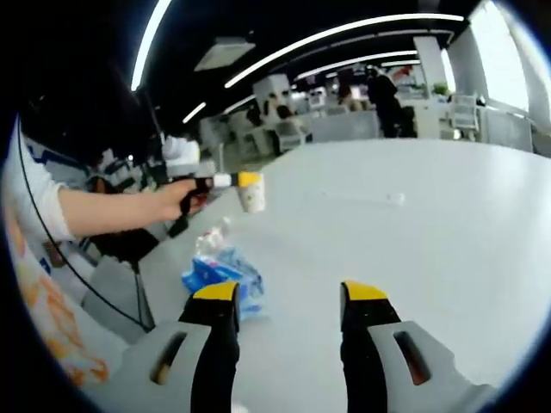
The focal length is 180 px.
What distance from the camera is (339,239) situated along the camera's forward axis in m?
0.365

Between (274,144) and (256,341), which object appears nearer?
(256,341)

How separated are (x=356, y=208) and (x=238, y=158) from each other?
451.6cm

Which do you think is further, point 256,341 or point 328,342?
point 256,341

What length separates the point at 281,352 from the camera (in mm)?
195

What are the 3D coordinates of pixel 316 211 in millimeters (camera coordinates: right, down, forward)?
(83, 26, 483)

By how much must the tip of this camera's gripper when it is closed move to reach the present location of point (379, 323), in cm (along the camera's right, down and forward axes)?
(2.8, -0.3, -7.1)

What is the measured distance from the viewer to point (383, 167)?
0.571 meters

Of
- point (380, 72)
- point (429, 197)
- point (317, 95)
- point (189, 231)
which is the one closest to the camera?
point (429, 197)

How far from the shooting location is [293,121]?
2.784 meters

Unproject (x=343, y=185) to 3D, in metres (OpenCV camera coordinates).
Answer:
(0.182, -0.051, 0.556)

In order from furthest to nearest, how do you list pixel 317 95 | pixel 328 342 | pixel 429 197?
pixel 317 95 → pixel 429 197 → pixel 328 342

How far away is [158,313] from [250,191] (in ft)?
1.251

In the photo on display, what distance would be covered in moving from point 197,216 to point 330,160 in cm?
62.8

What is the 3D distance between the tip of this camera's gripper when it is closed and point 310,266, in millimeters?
217

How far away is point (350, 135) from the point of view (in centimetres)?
103.7

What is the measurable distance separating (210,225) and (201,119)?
14.787 ft

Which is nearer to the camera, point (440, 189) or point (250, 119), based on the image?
point (440, 189)

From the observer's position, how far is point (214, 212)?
0.697 m

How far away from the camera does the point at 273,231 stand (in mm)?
467

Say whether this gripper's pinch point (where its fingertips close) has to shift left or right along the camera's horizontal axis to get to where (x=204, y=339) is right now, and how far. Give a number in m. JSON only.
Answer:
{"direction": "left", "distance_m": 0.040}

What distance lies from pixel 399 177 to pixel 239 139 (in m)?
4.545

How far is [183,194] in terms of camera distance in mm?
289

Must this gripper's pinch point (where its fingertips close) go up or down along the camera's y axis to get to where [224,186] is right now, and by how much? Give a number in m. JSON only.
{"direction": "up", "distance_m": 0.083}

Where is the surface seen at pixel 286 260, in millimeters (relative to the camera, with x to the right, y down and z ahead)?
(2, 122, 363)

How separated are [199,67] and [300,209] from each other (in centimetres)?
363.9

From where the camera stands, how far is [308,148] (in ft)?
3.534
